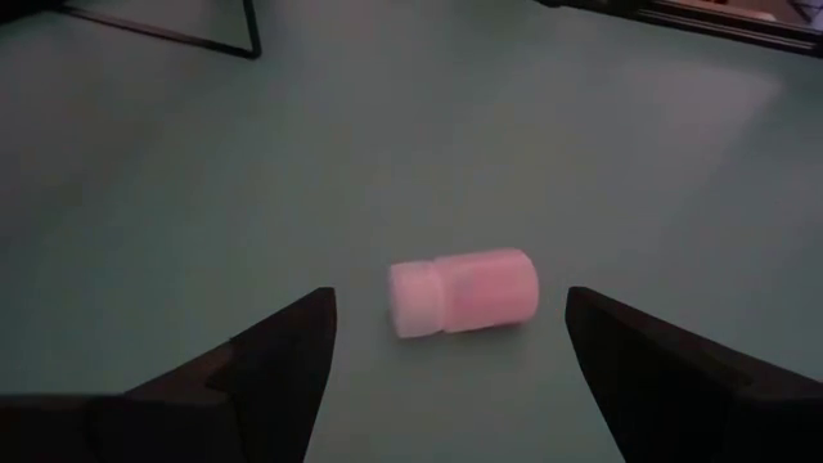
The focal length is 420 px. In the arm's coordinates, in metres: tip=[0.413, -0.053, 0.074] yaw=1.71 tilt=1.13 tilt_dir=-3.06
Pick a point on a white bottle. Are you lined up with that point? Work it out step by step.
White bottle: pixel (462, 292)
Where the gripper would land if it went straight down: (417, 419)
Offset right in the picture ~ 0.016 m
Offset up in the picture ~ 0.043 m
Picture right, in the arm's axes = (cos(yaw), sin(yaw)) = (cos(1.71), sin(1.71)) = (-0.139, 0.990)
Picture up, in the arm's axes = (-sin(yaw), cos(yaw)) = (-0.990, -0.139)
Move = offset right * picture right + offset up * picture up = 0.016 * (-0.139, 0.990) + 0.043 * (-0.990, -0.139) = (-0.045, 0.010) m
Goal = tip + move = (0.413, -0.053) + (-0.045, 0.010) = (0.368, -0.043) m
Length of the move = sqrt((-0.045)**2 + 0.010**2) = 0.046 m
Lined up (within 0.02 m)? 0.046 >= 0.02, so no
